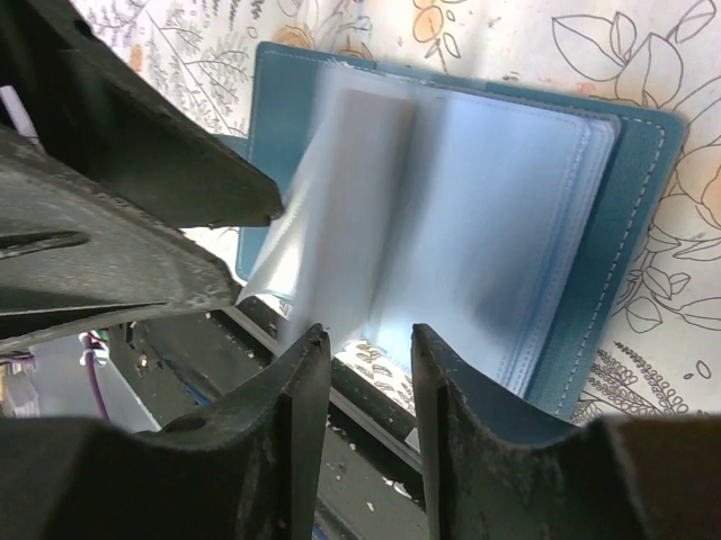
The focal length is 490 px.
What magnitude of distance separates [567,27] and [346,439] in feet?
0.60

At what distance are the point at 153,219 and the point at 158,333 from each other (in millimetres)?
270

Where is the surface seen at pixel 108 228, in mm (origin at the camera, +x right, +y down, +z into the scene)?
(-57, -9, 112)

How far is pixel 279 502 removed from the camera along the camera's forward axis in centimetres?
7.6

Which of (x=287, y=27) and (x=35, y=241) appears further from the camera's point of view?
(x=287, y=27)

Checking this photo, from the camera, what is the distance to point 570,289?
0.432ft

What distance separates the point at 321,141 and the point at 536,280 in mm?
81

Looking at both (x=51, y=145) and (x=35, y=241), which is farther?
(x=51, y=145)

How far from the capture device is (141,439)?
40 mm

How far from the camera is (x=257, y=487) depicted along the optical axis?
0.06 metres

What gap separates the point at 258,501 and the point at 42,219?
0.284 feet

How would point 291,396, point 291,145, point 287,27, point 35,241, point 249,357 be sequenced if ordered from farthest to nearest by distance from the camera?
point 249,357 > point 287,27 > point 291,145 > point 35,241 > point 291,396

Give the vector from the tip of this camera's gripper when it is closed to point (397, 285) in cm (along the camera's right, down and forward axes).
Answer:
(1.0, -1.5, 2.4)

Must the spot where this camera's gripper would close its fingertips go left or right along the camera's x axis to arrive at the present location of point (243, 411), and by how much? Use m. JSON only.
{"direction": "left", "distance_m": 0.023}

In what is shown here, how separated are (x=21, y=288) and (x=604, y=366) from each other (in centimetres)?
15.6

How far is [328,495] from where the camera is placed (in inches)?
9.28

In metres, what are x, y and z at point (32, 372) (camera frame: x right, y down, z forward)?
(-0.474, 0.149, 0.708)

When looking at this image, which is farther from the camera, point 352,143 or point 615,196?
point 352,143

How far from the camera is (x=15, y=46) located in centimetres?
14.4

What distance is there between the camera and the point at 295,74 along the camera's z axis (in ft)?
0.61

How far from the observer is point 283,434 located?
0.08 m

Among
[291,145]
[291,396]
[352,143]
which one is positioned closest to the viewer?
[291,396]

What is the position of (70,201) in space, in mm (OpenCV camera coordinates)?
(-64, -15, 108)

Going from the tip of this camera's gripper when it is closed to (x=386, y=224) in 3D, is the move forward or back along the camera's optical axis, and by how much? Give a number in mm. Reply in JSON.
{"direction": "forward", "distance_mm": 23}

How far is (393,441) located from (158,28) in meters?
0.28

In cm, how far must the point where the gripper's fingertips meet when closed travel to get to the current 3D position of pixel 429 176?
5.4

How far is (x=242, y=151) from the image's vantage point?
25.4 cm
